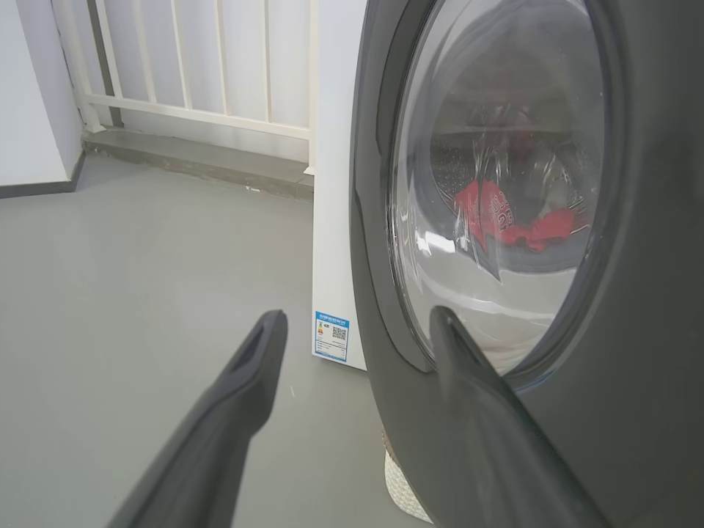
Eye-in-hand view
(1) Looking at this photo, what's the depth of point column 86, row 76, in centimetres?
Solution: 127.0 cm.
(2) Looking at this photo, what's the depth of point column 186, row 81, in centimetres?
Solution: 125.5 cm.
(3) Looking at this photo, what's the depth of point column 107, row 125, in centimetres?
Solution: 140.7 cm.
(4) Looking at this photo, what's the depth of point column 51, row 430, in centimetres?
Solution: 48.9 cm.
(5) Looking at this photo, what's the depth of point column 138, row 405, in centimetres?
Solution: 54.2 cm.
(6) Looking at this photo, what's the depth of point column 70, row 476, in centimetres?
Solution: 44.4 cm.
